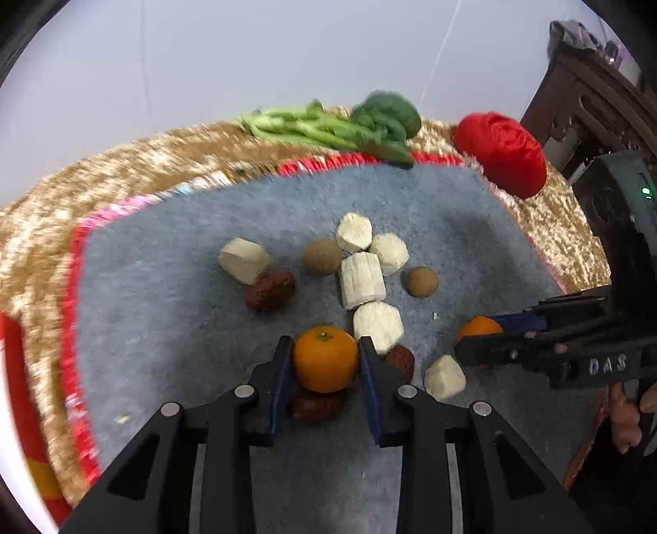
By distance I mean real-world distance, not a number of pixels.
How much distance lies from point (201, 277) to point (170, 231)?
4.2cm

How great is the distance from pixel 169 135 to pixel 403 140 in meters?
0.242

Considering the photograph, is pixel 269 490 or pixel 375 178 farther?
pixel 375 178

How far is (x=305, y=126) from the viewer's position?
0.216 m

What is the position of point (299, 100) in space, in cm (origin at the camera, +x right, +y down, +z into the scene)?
(-3.2, -21.7, 25.7)

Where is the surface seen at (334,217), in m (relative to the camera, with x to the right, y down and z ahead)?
(0.006, -0.042, 0.176)

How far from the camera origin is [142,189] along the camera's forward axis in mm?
154

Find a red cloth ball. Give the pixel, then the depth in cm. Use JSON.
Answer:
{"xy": [502, 154], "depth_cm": 25.4}

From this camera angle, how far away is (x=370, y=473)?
97 mm

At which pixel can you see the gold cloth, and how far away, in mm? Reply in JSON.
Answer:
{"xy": [123, 173], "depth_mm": 161}

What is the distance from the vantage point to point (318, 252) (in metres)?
0.141

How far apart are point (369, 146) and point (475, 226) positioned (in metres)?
0.125

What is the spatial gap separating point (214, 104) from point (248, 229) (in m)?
0.188

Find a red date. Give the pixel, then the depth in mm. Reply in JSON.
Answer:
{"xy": [318, 405], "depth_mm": 105}

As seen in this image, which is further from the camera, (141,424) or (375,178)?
(375,178)

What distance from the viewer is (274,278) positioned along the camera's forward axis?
0.134 meters

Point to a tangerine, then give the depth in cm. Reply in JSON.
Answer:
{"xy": [325, 358], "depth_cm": 10.5}

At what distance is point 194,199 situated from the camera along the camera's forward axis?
155 mm

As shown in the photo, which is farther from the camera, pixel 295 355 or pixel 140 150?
pixel 140 150

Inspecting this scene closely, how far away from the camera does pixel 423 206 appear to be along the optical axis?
202 millimetres

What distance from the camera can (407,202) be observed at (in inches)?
7.84

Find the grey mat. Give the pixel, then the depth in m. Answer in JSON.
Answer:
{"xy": [173, 312], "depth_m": 0.117}
